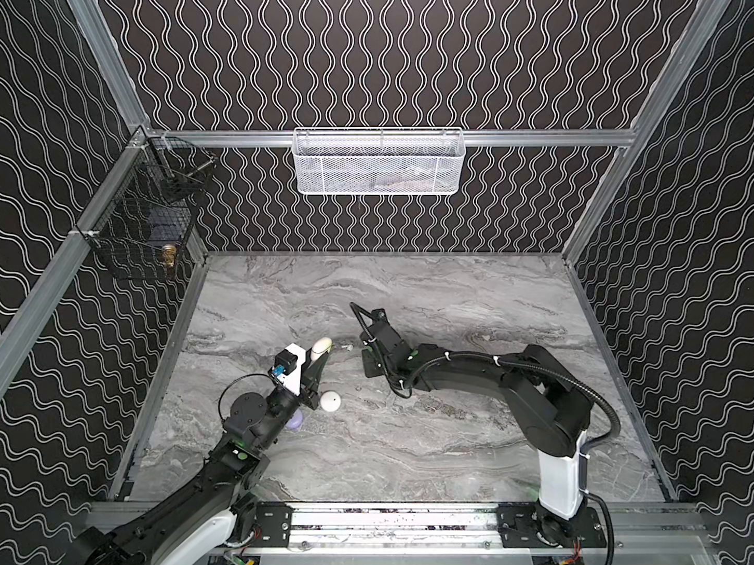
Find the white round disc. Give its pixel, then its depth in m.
(331, 401), 0.904 m
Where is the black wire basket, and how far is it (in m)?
(149, 215), 0.924 m
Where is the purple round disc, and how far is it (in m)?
(296, 421), 0.878 m
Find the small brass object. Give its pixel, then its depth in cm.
(169, 249), 83.8 cm
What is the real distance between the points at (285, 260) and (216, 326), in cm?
29.2
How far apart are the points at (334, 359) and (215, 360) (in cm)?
30.6
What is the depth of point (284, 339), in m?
1.036
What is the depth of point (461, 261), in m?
1.218
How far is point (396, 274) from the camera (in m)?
1.179
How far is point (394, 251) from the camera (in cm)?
126.8
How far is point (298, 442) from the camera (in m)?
0.867
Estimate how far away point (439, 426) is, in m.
0.885
